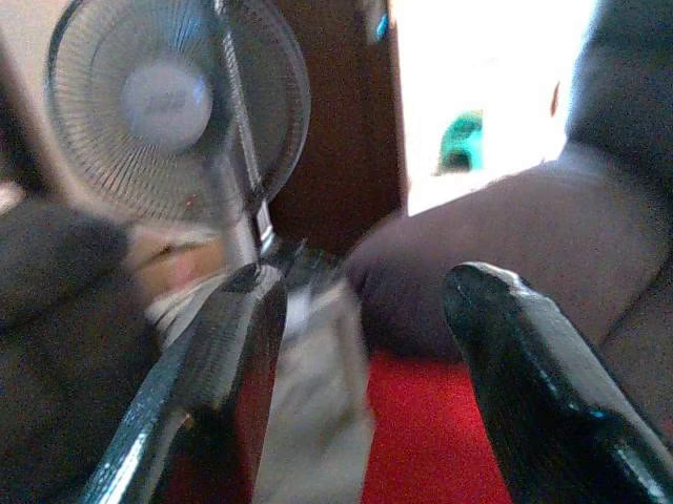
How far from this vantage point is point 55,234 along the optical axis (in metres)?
0.79

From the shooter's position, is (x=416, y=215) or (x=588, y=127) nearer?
(x=416, y=215)

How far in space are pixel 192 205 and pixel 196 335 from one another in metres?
0.58

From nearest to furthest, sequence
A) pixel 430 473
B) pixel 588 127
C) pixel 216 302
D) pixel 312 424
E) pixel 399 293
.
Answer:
pixel 216 302 → pixel 430 473 → pixel 399 293 → pixel 588 127 → pixel 312 424

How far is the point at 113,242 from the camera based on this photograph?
821mm

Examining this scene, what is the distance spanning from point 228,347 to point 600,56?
3.189 feet

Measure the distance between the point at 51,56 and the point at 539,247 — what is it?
2.158 ft

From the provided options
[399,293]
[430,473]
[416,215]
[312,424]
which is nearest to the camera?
[430,473]

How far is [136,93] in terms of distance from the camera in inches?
19.44

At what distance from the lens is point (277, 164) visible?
0.60m

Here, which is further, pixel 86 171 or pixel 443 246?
pixel 86 171

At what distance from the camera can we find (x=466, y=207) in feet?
1.79

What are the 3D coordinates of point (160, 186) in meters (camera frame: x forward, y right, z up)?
(0.588, -0.250, 0.087)

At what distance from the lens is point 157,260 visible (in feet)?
3.08

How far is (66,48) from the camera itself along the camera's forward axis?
1.814 feet

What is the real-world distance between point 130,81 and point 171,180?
13.8 centimetres

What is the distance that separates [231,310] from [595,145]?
89.6 centimetres

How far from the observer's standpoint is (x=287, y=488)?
82.9 cm

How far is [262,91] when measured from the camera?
0.58 m

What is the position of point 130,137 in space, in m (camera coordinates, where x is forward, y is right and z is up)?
(0.503, -0.250, 0.134)

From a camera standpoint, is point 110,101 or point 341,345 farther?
point 341,345

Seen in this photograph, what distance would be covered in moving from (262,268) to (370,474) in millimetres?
372

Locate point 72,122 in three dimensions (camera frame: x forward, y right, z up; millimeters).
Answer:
(568, -363, 171)
